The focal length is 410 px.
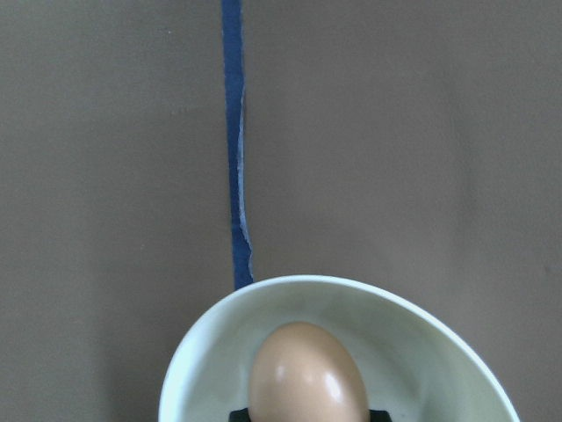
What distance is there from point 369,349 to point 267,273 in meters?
0.054

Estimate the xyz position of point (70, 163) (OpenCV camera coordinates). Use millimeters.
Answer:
(-114, -27, 221)

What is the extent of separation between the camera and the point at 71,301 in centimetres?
22.5

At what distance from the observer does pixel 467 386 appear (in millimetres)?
144

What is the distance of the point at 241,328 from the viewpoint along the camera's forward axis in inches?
6.65

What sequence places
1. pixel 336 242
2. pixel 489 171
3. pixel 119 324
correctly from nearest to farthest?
1. pixel 489 171
2. pixel 336 242
3. pixel 119 324

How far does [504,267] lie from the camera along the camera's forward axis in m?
0.154

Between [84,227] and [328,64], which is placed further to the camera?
[84,227]

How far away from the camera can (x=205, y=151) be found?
19.4cm

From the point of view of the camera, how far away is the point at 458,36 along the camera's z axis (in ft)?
0.510

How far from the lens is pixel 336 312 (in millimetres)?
167

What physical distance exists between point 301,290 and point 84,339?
142 mm

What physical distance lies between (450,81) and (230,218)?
109mm

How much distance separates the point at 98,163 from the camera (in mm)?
215

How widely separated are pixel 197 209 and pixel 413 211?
0.324ft

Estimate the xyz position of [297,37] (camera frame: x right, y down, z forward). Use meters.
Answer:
(0.007, -0.076, 0.176)

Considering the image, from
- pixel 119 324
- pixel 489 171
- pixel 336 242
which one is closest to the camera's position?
pixel 489 171

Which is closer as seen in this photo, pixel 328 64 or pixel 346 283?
pixel 346 283

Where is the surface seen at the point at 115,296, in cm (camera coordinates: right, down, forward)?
(-8.7, 4.4, 21.5)

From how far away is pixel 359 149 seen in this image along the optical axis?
0.170 m

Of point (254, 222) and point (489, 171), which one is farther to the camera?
point (254, 222)

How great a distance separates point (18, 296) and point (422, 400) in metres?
0.225
